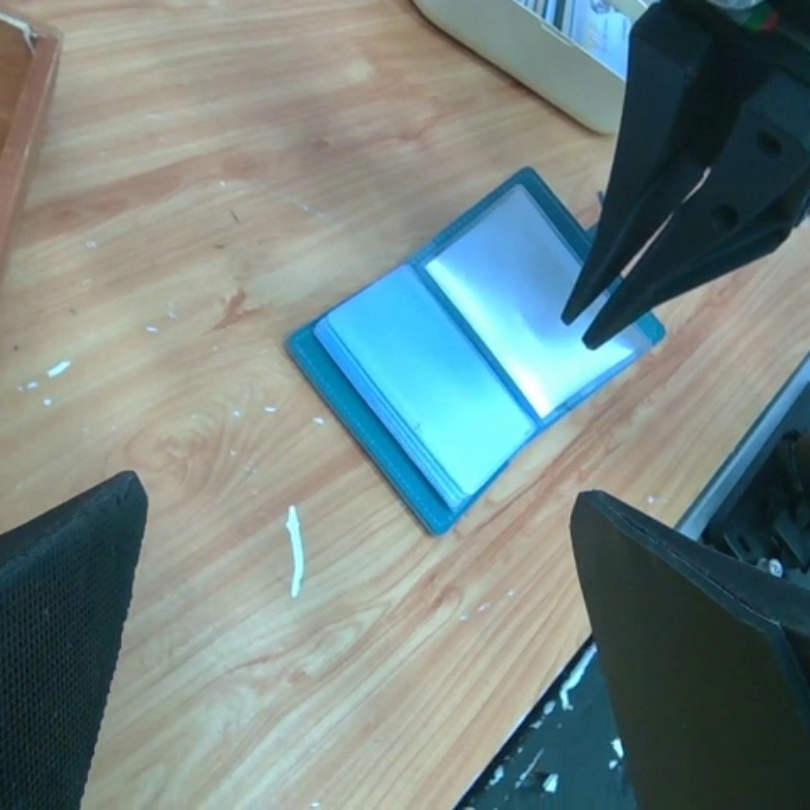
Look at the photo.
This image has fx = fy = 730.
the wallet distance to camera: 32.0 centimeters
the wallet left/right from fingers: 3.5 centimeters right
